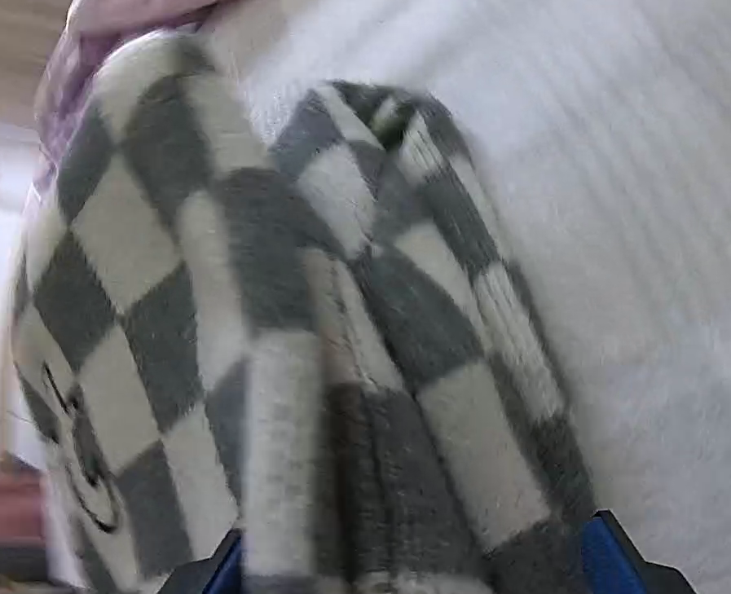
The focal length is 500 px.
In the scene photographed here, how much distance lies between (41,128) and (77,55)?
1.619ft

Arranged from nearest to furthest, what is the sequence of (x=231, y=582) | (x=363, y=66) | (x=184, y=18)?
(x=231, y=582), (x=363, y=66), (x=184, y=18)

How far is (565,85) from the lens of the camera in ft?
0.64

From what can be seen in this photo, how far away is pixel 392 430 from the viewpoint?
0.359 ft

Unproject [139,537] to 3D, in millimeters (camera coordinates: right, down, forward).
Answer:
(-88, 85, 160)

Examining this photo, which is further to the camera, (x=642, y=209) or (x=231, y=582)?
(x=642, y=209)

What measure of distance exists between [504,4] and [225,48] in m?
0.42

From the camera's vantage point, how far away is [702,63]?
14.8cm

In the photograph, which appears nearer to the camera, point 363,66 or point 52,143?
point 363,66

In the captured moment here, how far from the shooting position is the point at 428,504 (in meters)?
0.10

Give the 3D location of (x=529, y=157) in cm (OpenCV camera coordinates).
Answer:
(6.8, -6.2, 20.2)

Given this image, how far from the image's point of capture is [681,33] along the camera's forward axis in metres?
0.16

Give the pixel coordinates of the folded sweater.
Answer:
[293,363]

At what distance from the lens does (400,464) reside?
0.10 metres

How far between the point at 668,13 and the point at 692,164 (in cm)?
7.7

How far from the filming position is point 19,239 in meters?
2.14

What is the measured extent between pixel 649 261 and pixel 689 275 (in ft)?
0.05

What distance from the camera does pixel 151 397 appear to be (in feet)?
0.51
